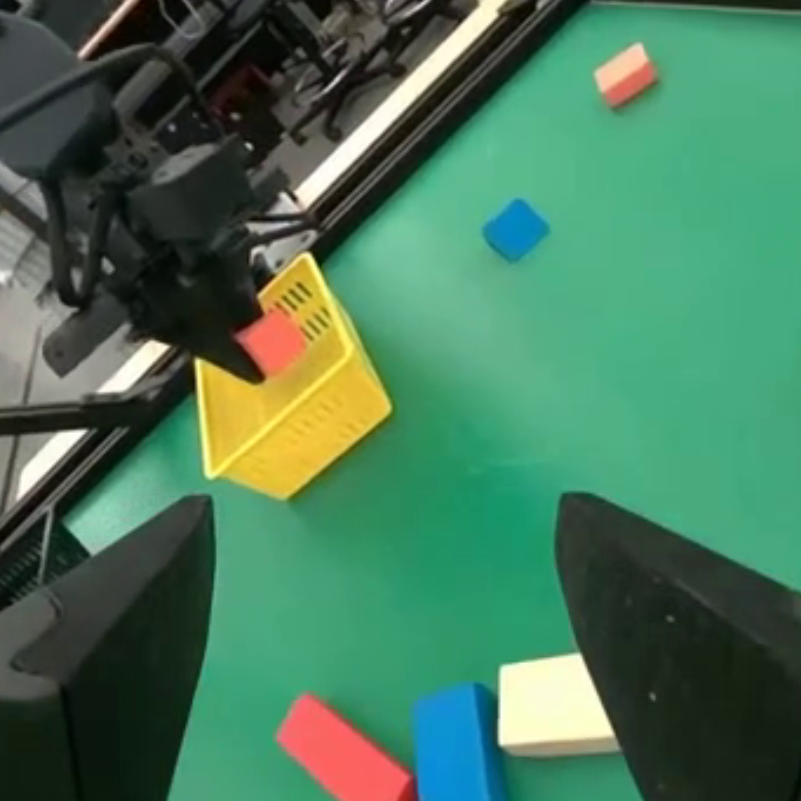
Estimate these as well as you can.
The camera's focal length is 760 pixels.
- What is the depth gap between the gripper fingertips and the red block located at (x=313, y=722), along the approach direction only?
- 16.4cm
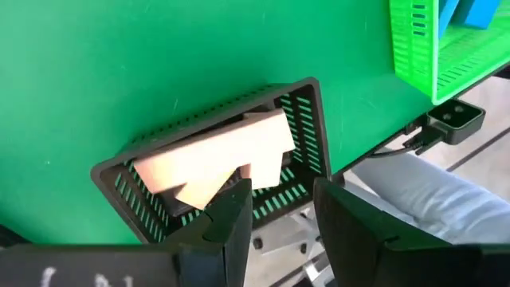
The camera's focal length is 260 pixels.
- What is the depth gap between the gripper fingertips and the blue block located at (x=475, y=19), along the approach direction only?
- 17.7cm
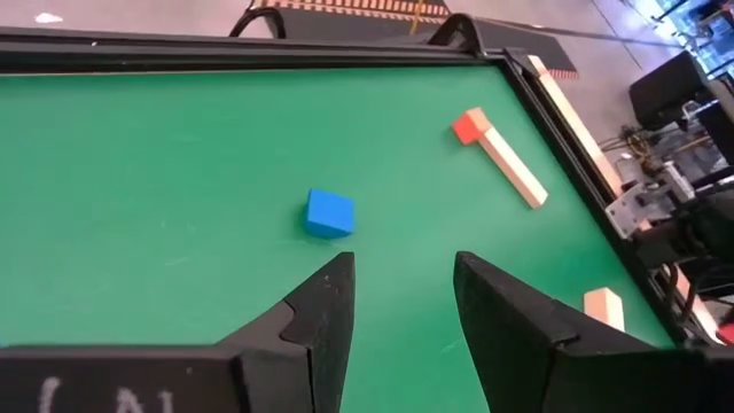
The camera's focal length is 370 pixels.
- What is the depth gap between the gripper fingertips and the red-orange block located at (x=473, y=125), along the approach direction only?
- 35.1cm
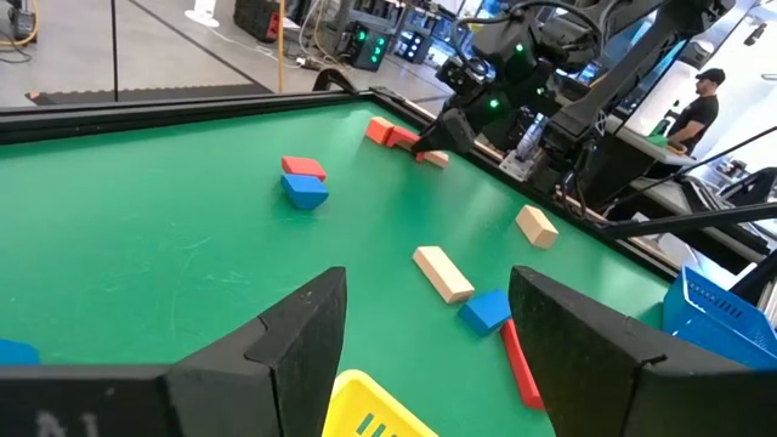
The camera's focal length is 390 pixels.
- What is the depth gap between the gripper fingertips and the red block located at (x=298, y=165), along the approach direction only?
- 29.6cm
